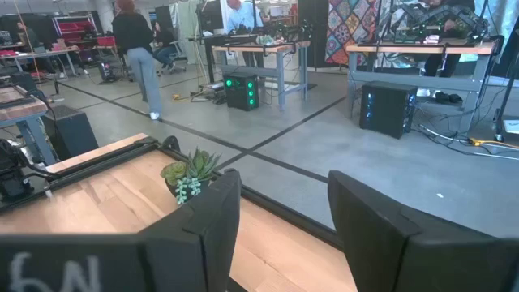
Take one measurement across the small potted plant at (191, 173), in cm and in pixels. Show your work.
Actual size ≈ 12.9 cm
Edge pixels: (169, 188), (218, 156)
Apparent size = √((218 - 169)² + (188 - 156)²) = 59 px
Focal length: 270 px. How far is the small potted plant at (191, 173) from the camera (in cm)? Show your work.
Depth = focal length · actual size / apparent size = 270 · 12.9 / 59 = 59.0 cm
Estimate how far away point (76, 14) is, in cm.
522.4
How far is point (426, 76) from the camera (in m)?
2.508
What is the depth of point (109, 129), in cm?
347.2
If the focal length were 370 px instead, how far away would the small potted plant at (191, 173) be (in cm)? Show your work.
Depth = focal length · actual size / apparent size = 370 · 12.9 / 59 = 80.9 cm
